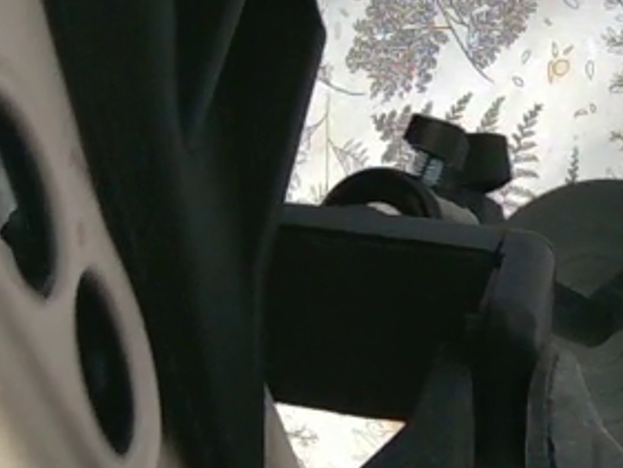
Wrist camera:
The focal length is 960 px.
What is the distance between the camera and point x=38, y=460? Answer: ~7.4 cm
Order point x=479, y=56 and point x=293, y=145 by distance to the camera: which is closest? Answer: point x=293, y=145
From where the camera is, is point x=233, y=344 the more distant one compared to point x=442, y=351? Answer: no
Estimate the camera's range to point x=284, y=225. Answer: ~14.7 cm
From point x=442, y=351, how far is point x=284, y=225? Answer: ~3.0 cm
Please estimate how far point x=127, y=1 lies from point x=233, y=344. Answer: ~3.7 cm
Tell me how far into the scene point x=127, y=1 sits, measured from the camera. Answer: ~9.8 cm
